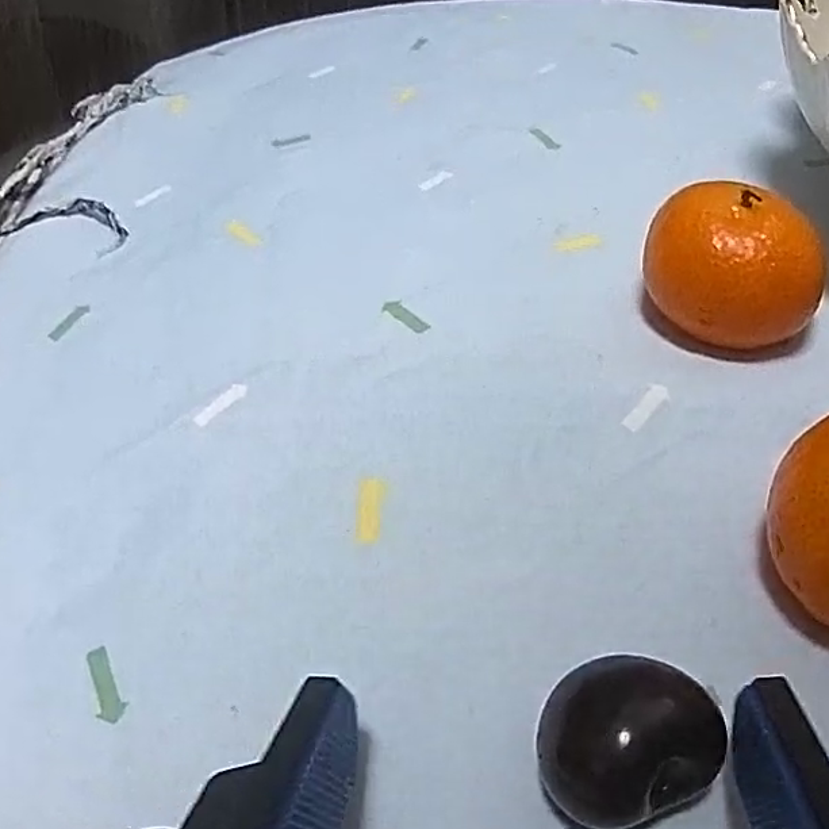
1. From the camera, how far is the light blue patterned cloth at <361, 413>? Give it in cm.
Estimated at 18.2 cm.
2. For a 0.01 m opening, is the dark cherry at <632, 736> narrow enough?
No
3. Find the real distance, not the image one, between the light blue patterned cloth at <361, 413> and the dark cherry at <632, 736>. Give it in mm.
I'd say 101 mm.
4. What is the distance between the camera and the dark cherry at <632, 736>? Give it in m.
About 0.113 m from the camera.
